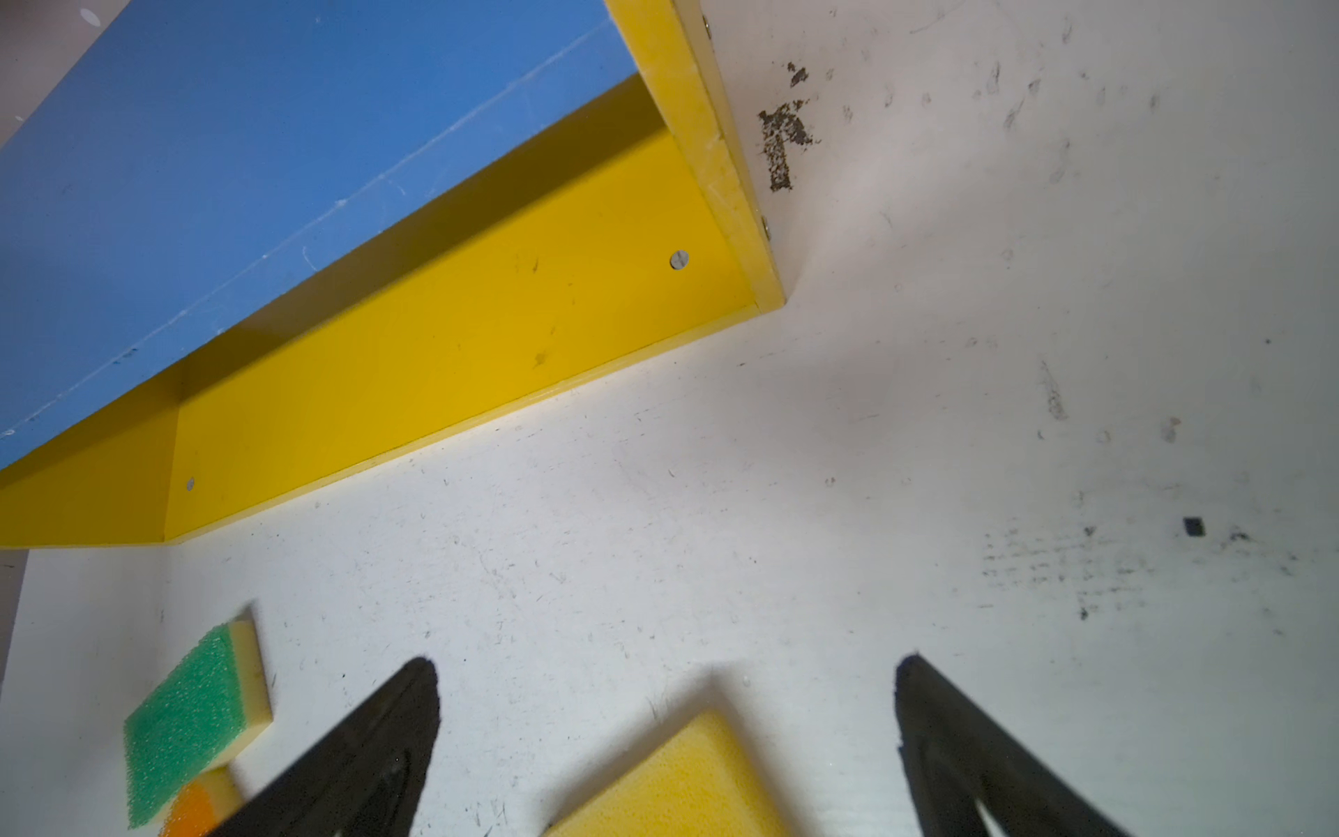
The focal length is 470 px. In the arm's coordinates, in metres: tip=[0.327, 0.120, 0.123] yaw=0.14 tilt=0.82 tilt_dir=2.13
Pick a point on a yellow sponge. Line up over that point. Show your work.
Yellow sponge: pixel (694, 789)
Spot straight below the gripper: (773, 611)
Error right in the image ≈ -0.028 m
Error up in the image ≈ -0.055 m
Image right, in the arm's axes = (cos(yaw), sin(yaw)) = (cos(0.14), sin(0.14)) = (0.990, 0.140)
Image up, in the arm's axes = (-sin(yaw), cos(yaw)) = (-0.140, 0.990)
Move = error right * image right + error up * image up = -0.028 * (0.990, 0.140) + (-0.055) * (-0.140, 0.990) = (-0.020, -0.058) m
New position = tip + move = (0.327, 0.120) + (-0.020, -0.058) = (0.307, 0.062) m
Distance to move = sqrt((-0.020)^2 + (-0.058)^2) = 0.061 m
Lined up before the move (within 0.02 m)? 0.061 >= 0.02, so no
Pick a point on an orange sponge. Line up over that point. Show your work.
Orange sponge: pixel (206, 803)
Spot straight below the gripper: (773, 611)
Error right in the image ≈ -0.347 m
Error up in the image ≈ -0.116 m
Image right, in the arm's axes = (cos(yaw), sin(yaw)) = (cos(0.14), sin(0.14)) = (0.990, 0.140)
Image up, in the arm's axes = (-sin(yaw), cos(yaw)) = (-0.140, 0.990)
Move = error right * image right + error up * image up = -0.347 * (0.990, 0.140) + (-0.116) * (-0.140, 0.990) = (-0.327, -0.163) m
New position = tip + move = (0.327, 0.120) + (-0.327, -0.163) = (0.000, -0.043) m
Distance to move = sqrt((-0.327)^2 + (-0.163)^2) = 0.365 m
Lined up before the move (within 0.02 m)? 0.365 >= 0.02, so no
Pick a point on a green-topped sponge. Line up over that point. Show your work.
Green-topped sponge: pixel (202, 716)
Spot straight below the gripper: (773, 611)
Error right in the image ≈ -0.359 m
Error up in the image ≈ -0.072 m
Image right, in the arm's axes = (cos(yaw), sin(yaw)) = (cos(0.14), sin(0.14)) = (0.990, 0.140)
Image up, in the arm's axes = (-sin(yaw), cos(yaw)) = (-0.140, 0.990)
Move = error right * image right + error up * image up = -0.359 * (0.990, 0.140) + (-0.072) * (-0.140, 0.990) = (-0.345, -0.122) m
New position = tip + move = (0.327, 0.120) + (-0.345, -0.122) = (-0.018, -0.002) m
Distance to move = sqrt((-0.345)^2 + (-0.122)^2) = 0.366 m
Lined up before the move (within 0.02 m)? 0.366 >= 0.02, so no
